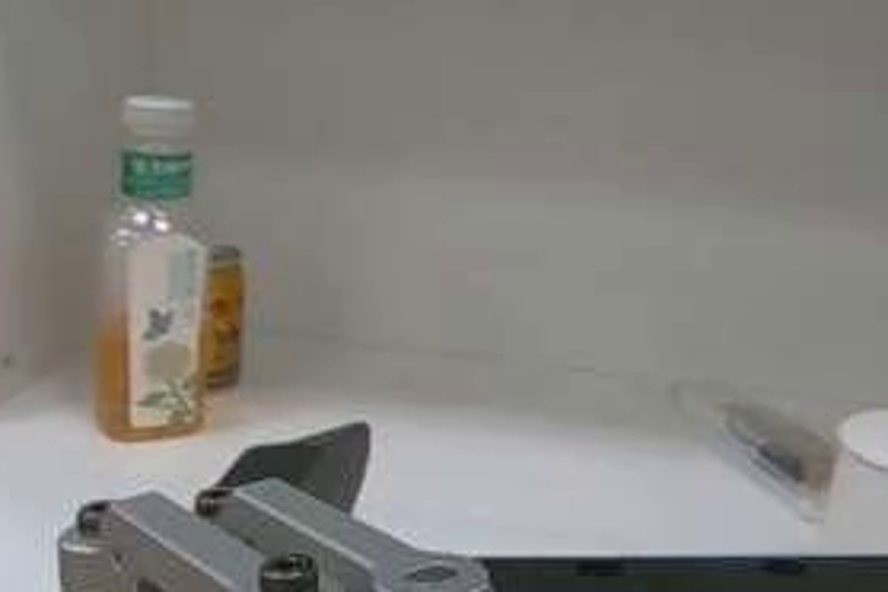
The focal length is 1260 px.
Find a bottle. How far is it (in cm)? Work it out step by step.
Position in the image: (154, 272)
Opposite edges: (103, 267), (205, 267)
Span in pixels = 205 - 103 = 102 px
Actual span ≈ 5.5 cm
Depth = focal length * actual span / span in pixels = 1260 * 5.5 / 102 = 67.9 cm
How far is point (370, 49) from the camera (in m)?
0.895
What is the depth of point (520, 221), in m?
0.907
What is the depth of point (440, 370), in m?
0.889
